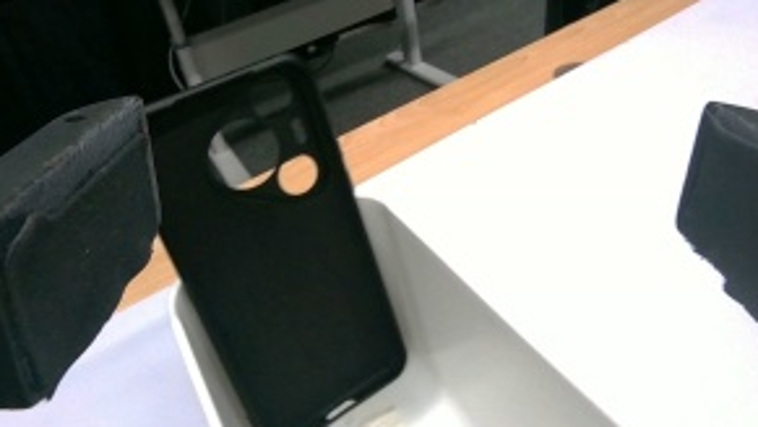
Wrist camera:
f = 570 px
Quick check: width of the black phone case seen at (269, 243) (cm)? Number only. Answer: 7.5
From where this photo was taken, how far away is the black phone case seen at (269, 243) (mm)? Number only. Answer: 234
